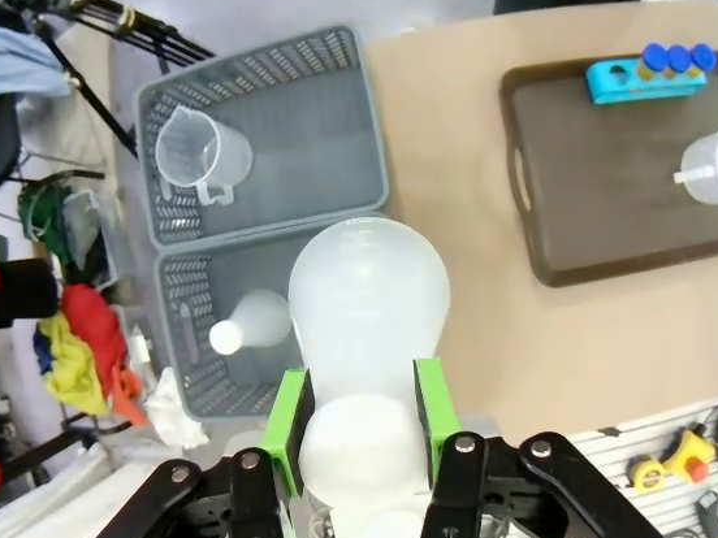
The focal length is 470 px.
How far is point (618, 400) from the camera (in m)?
0.56
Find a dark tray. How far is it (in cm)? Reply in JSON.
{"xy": [605, 211], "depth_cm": 54.1}
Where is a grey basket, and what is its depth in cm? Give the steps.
Location: (295, 94)
Opposite edges: (141, 167), (375, 116)
Apparent span = sqrt((375 - 141)**2 + (167 - 116)**2) = 239 px
Physical span ~ 31.8 cm
Depth = focal length * physical span / apparent span = 470 * 31.8 / 239 = 62.5 cm
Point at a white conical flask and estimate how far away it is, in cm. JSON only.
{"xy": [260, 320], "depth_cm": 59.8}
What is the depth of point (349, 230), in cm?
21.9
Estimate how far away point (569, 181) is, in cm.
55.3
